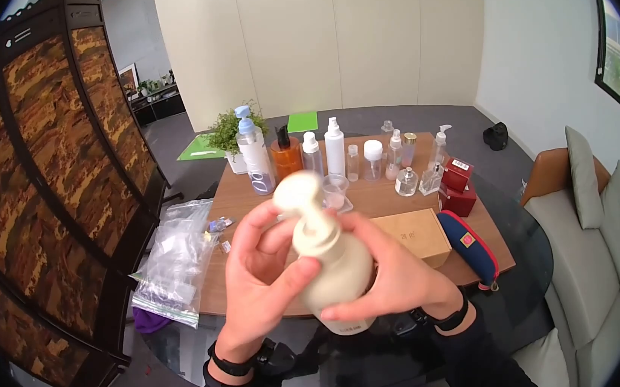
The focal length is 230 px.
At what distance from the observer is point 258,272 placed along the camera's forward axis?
0.19 m

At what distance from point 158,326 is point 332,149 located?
0.58 metres

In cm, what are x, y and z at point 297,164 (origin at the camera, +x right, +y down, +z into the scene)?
(-3.0, -7.0, 55.0)

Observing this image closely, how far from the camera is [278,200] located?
137 millimetres

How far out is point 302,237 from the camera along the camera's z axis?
0.16 meters

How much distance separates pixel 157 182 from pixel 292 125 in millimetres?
1411

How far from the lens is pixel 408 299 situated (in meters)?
0.18

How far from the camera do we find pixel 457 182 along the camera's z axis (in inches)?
17.13

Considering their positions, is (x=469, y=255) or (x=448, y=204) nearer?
(x=469, y=255)

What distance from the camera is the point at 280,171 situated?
571 millimetres

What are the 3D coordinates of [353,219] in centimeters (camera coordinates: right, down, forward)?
(3.7, 2.2, 19.1)

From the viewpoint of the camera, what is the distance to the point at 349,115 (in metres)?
2.32

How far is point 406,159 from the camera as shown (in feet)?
1.98

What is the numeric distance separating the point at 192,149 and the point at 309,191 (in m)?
2.32

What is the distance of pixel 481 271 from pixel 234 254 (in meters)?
0.46

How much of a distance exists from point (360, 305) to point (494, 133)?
2208mm

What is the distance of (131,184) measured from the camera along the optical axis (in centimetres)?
114.0

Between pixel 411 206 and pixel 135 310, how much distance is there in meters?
0.71

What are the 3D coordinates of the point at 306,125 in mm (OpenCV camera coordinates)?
(-37, -707, 2327)
